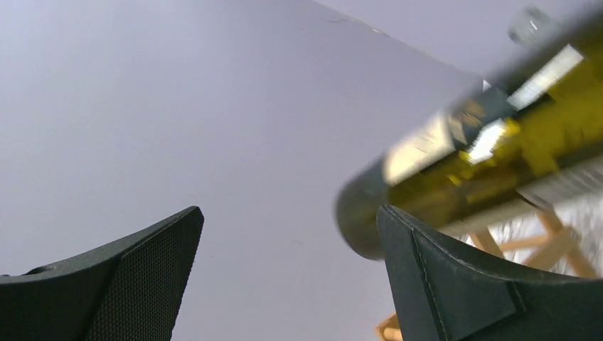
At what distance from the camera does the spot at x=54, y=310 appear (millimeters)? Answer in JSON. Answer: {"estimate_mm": 61}
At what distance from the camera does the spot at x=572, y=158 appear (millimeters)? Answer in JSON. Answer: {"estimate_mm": 145}
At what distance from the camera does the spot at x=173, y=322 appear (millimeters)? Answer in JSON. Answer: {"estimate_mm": 118}
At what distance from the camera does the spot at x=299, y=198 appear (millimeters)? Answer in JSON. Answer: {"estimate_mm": 620}
